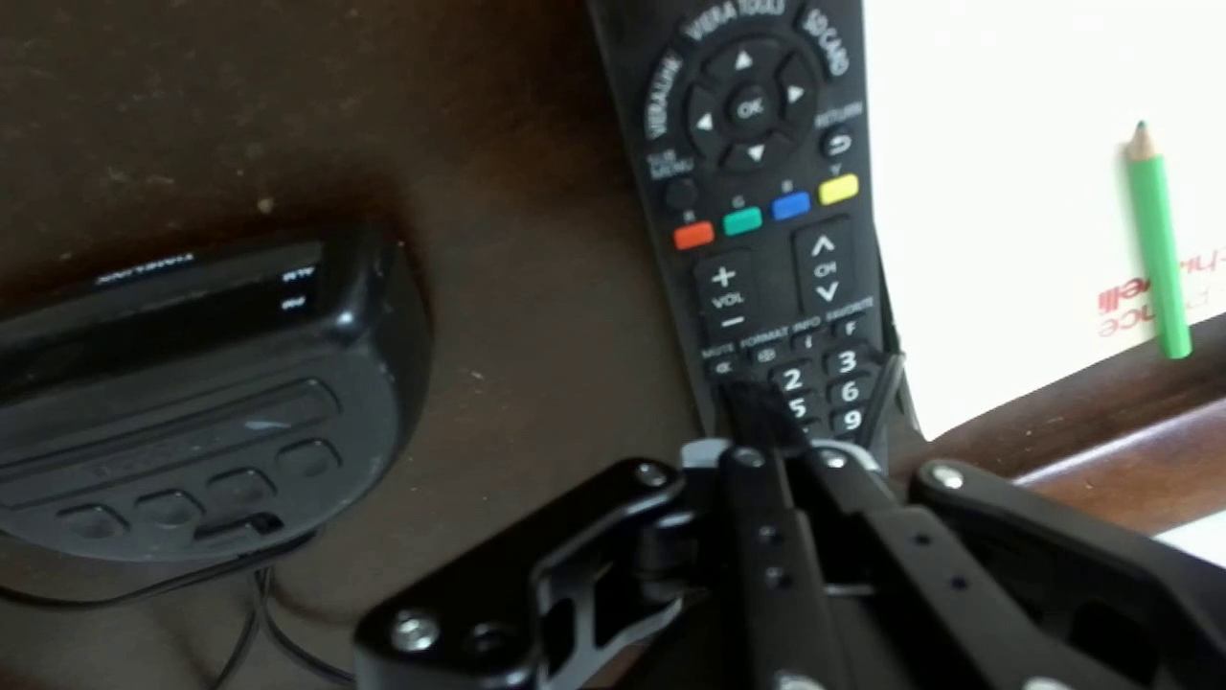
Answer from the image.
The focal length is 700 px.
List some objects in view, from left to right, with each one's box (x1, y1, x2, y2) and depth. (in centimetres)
1. black digital alarm clock: [0, 225, 430, 562], 13.5 cm
2. black remote control: [589, 0, 885, 440], 13.5 cm
3. white paper: [866, 0, 1226, 438], 16.6 cm
4. green pencil: [1126, 121, 1192, 359], 17.4 cm

